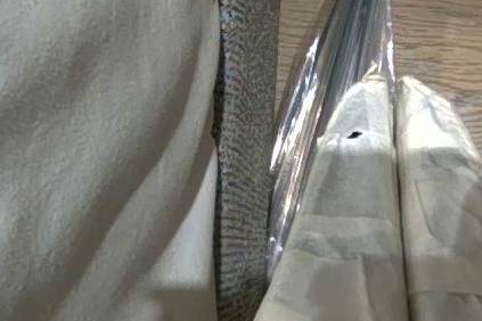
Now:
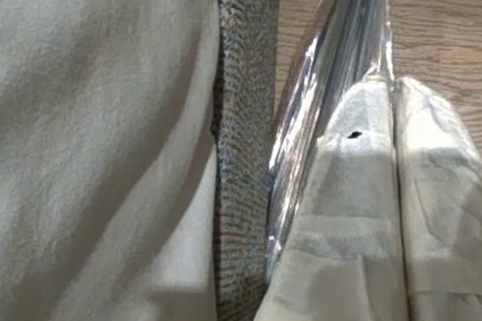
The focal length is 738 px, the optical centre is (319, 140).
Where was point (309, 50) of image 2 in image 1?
[310, 51]
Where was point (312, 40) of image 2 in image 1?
[313, 41]
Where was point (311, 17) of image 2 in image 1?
[312, 18]
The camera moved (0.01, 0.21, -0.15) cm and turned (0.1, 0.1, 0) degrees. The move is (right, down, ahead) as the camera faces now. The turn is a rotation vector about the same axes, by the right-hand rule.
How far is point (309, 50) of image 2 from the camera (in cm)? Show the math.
Same point in image 1: (310, 51)
Lens distortion: small
Corrected for the turn = (310, 51) rotated by (-0.1, -0.1, 0) degrees = (309, 52)
Parallax in y = 52 − 50 = 2 px, too small to triangulate
Depth by eye ≈ 64.1 cm
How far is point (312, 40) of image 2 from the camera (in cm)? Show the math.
Same point in image 1: (313, 41)
Lens distortion: small
Corrected for the turn = (313, 41) rotated by (-0.1, -0.1, 0) degrees = (312, 42)
Parallax in y = 42 − 40 = 2 px, too small to triangulate
Depth by eye ≈ 64.0 cm
